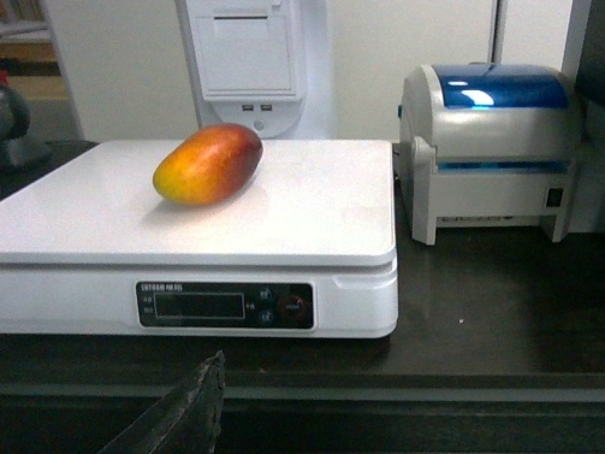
The estimated width of the mango is 56 millimeters.
The camera's distance to the white scale comes out to 356 millimeters.
Along the camera's viewing axis, the mango is 393 millimeters out.
